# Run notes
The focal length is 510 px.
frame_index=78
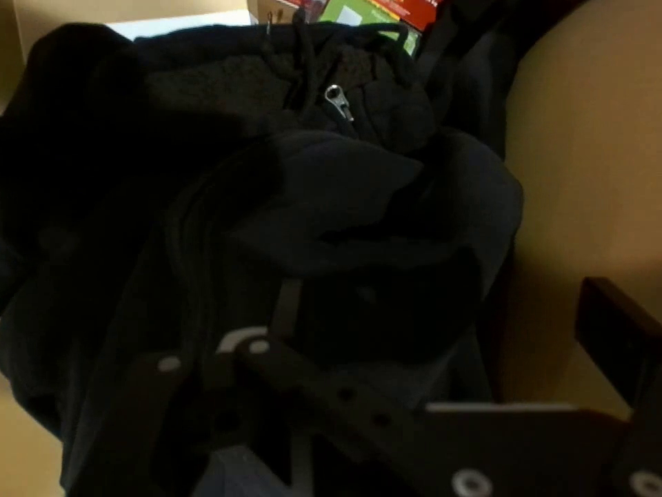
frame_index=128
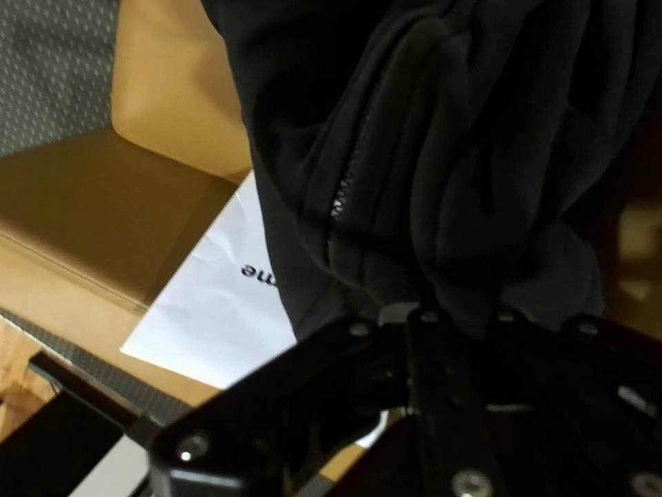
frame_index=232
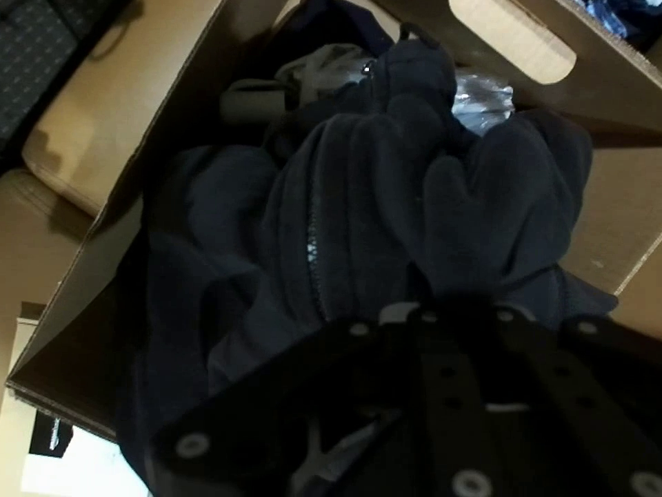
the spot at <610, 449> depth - 74 mm
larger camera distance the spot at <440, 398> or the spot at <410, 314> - the spot at <410, 314>
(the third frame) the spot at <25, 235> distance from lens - 582 mm
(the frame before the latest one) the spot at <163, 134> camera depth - 674 mm
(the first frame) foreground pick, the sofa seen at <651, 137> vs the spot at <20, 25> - the sofa seen at <651, 137>
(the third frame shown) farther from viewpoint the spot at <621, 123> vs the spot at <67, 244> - the spot at <67, 244>
